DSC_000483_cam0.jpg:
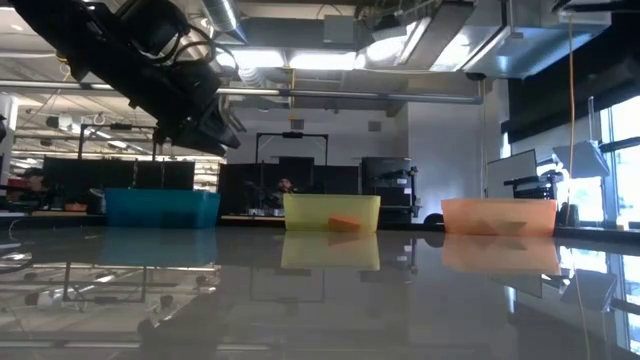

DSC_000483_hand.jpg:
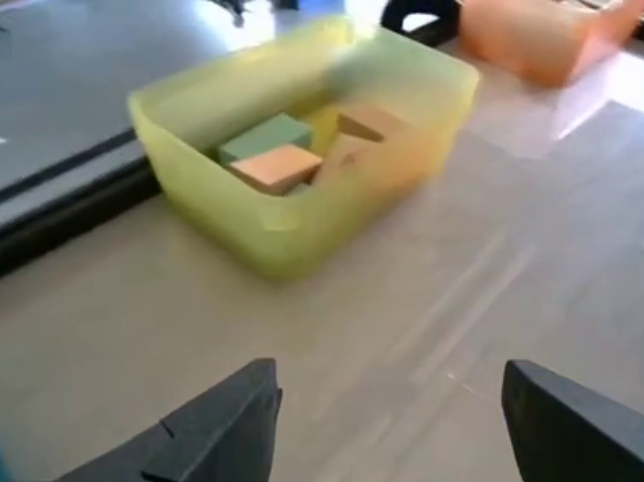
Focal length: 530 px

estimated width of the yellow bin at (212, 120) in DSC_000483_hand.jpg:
20.3 cm
